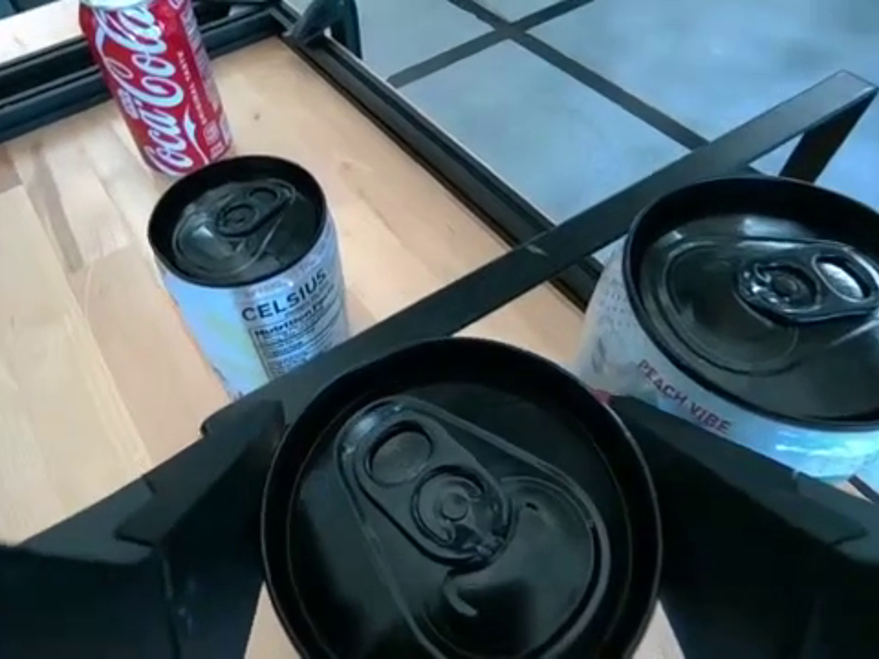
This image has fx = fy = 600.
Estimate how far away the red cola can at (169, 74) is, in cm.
37.5
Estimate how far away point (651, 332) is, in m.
0.100
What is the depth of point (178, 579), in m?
0.065
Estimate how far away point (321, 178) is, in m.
0.422
